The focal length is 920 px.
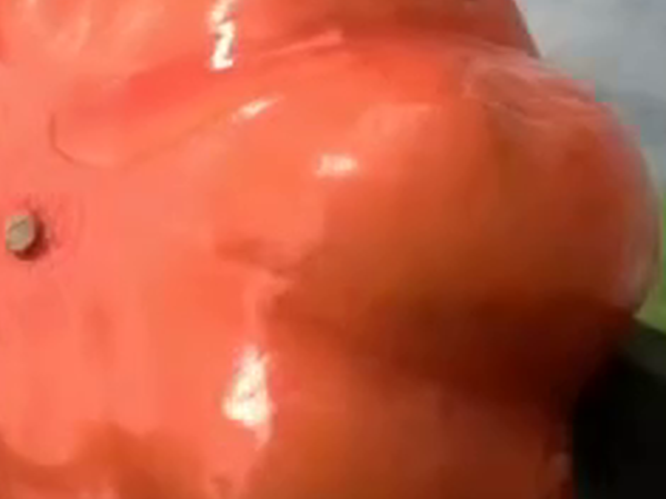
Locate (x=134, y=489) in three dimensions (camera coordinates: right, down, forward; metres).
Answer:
(-0.015, 0.018, 0.070)

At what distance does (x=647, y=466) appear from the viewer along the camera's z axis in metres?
0.09

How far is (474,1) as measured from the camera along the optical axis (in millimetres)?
87

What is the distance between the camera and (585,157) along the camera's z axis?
0.07m

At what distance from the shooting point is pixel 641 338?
0.309 feet

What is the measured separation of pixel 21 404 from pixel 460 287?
0.119 ft

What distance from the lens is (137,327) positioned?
0.07 m

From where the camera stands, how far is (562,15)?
0.34 meters

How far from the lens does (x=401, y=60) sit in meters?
0.07

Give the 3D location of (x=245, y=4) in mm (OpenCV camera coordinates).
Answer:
(-7, -21, 76)

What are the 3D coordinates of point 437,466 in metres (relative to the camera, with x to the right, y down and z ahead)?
(0.007, 0.015, 0.071)

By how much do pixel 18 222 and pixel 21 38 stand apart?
2.0 centimetres

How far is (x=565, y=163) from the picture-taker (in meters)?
0.07

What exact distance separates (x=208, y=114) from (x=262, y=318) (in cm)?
1.7

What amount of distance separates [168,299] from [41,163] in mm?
20

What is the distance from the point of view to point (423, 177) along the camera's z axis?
0.218 feet

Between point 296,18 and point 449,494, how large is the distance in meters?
0.04

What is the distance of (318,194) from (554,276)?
0.02 meters
